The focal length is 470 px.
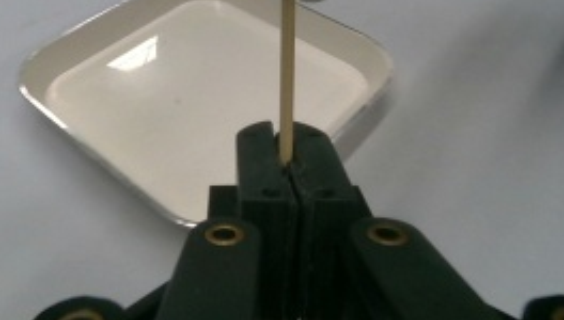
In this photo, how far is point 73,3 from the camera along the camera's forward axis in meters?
0.283

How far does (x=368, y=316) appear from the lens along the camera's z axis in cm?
7.1

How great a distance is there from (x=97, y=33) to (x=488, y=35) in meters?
0.235

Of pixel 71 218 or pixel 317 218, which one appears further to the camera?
pixel 71 218

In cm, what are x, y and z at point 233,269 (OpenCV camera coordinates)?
(-0.7, 1.5, 6.5)

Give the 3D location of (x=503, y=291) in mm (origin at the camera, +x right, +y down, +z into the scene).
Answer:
(83, 50, 190)

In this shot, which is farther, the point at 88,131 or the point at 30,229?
the point at 88,131

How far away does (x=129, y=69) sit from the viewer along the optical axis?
0.246 m

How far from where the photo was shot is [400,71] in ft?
0.880

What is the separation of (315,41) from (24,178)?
171 mm

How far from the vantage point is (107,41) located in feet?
0.832

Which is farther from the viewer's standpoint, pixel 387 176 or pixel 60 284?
pixel 387 176

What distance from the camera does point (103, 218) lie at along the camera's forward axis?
0.621 ft

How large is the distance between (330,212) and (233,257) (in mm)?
20

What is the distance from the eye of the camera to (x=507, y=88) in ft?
0.874

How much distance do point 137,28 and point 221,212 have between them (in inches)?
8.46

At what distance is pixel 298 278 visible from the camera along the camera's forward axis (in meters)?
0.084

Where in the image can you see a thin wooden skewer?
[287,71]
